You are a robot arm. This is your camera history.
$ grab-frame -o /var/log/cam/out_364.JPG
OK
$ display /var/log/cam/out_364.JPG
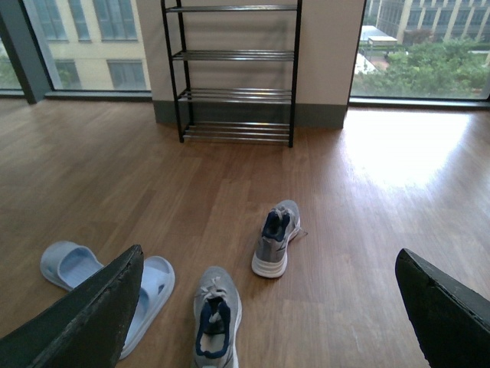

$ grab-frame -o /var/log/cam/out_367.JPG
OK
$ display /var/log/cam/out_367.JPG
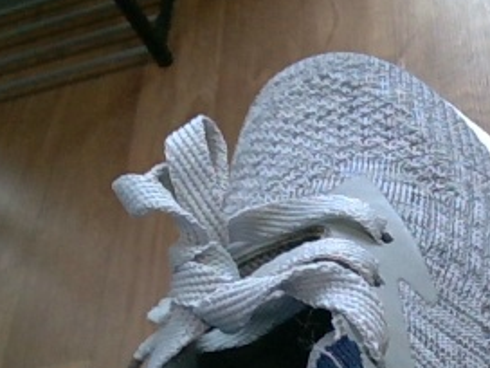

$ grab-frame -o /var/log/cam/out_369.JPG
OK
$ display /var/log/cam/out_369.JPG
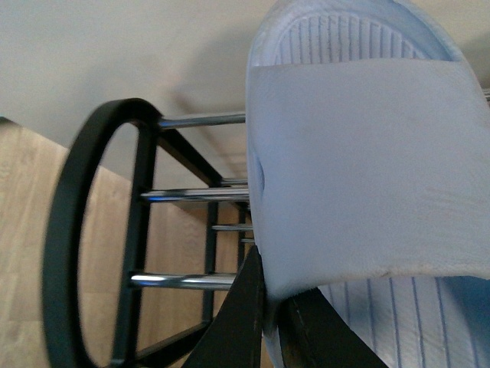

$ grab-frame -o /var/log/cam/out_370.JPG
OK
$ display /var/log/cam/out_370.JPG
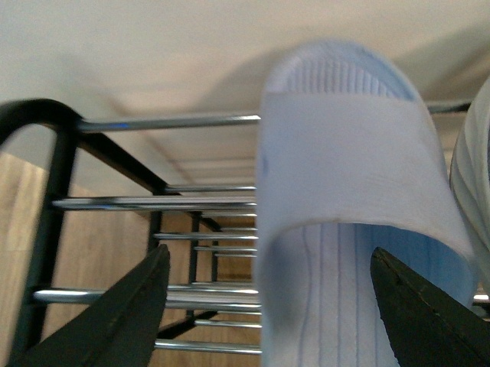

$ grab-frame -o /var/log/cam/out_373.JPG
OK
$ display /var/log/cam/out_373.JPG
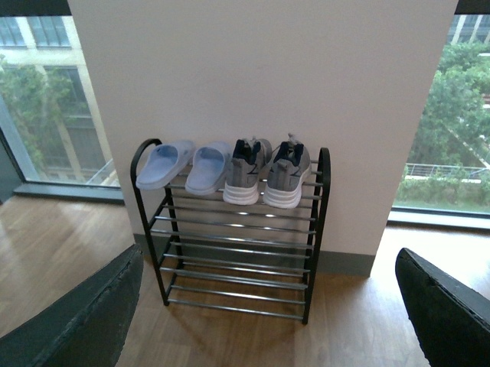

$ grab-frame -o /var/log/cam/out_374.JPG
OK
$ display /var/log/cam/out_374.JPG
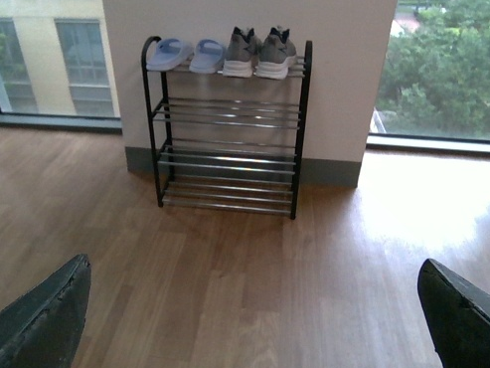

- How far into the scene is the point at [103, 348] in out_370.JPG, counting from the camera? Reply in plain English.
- Around 0.2ft.
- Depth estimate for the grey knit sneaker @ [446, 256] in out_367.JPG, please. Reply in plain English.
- Roughly 0.5ft.
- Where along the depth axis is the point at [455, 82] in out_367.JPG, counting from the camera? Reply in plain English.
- Depth: 2.4ft.
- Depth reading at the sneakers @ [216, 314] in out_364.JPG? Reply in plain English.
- 1.8ft.
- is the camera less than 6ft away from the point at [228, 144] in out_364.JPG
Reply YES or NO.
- YES
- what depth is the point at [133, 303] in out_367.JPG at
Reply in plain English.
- 2.5ft.
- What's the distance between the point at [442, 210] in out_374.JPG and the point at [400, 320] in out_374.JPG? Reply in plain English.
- Around 2.0ft, point to point.
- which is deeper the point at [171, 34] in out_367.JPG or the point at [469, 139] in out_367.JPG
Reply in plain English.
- The point at [171, 34] in out_367.JPG is farther.
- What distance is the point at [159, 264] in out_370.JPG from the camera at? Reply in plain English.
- Around 0.3ft.
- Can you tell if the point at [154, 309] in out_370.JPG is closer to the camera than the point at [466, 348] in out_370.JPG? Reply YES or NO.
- NO
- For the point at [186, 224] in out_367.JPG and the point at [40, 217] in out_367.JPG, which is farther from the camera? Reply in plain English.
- Probably the point at [40, 217] in out_367.JPG.
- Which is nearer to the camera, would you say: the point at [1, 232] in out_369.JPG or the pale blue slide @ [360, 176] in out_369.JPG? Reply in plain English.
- The nearer one is the pale blue slide @ [360, 176] in out_369.JPG.
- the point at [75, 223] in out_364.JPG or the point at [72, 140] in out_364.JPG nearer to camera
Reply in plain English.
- The point at [75, 223] in out_364.JPG is closer.
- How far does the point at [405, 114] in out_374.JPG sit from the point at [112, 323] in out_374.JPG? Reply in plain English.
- My estimate is 4.8ft.
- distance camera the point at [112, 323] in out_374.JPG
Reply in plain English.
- Close to 3.4ft.
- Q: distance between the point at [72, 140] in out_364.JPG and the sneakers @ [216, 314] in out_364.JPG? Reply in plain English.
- Roughly 4.1ft in a straight line.
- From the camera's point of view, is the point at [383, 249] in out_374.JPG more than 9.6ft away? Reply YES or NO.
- NO
